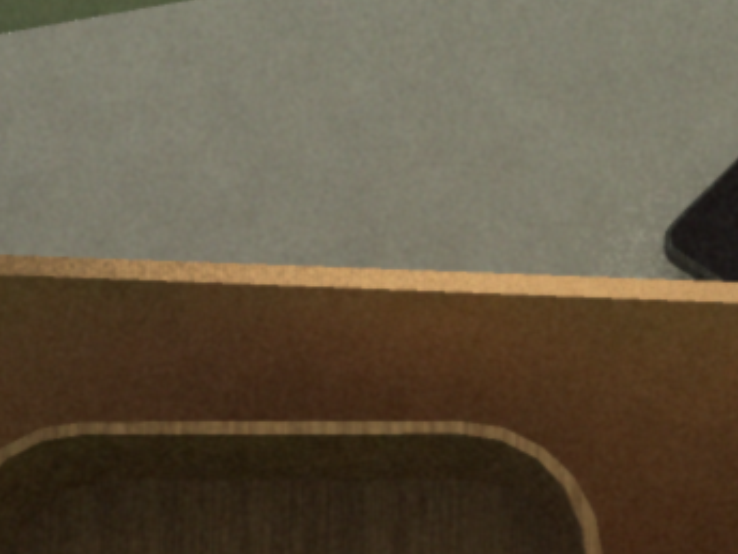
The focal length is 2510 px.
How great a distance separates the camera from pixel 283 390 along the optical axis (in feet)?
2.271

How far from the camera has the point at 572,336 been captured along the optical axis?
65.9 cm

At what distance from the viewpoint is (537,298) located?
0.646 meters

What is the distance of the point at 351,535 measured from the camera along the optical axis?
66.4cm

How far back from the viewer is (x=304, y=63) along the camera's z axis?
0.920 metres
